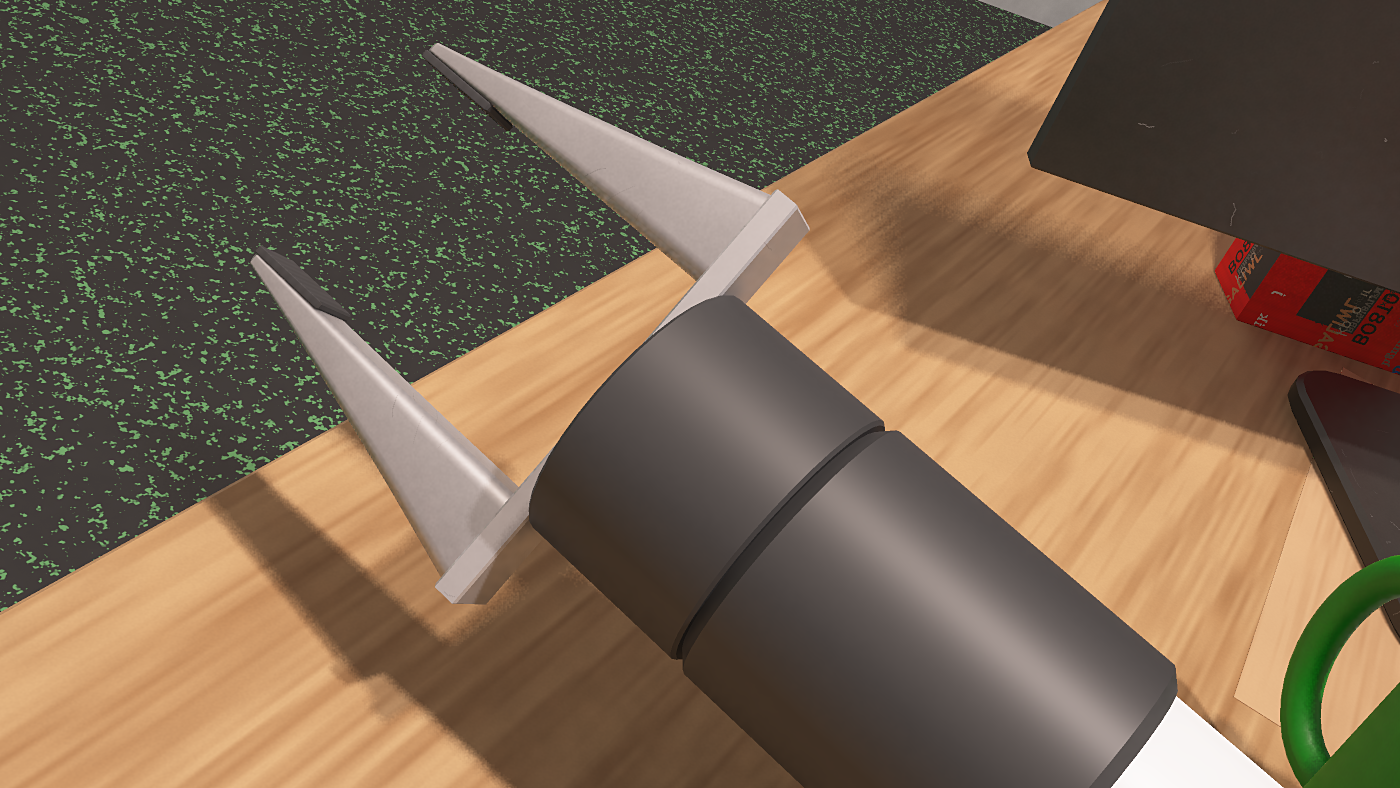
**Question:** How far from the spot at pixel <542, 56> is the spot at pixel <725, 129>, in metres?
**Answer:** My estimate is 0.34 metres.

**Question:** Report the depth value at the spot at pixel <250, 633>. (Unit: metres)
**Answer:** Close to 0.33 metres.

**Question:** what depth is the spot at pixel <1, 15> at
(Unit: metres)
**Answer:** Looks like 2.10 metres.

**Question:** Tell me how far into the scene the spot at pixel <660, 659> sits, measured from the camera. (Unit: metres)
**Answer:** 0.37 metres from the camera.

**Question:** Is the distance from the camera to the spot at pixel <1083, 103> greater than the distance to the spot at pixel <272, 357>? Answer yes or no.
**Answer:** No.

